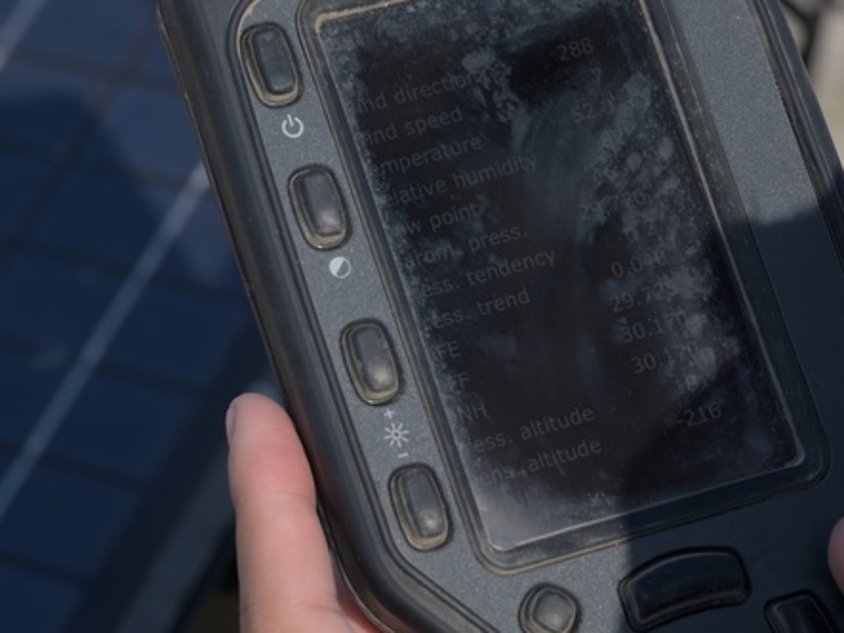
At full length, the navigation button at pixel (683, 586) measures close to two centimetres.
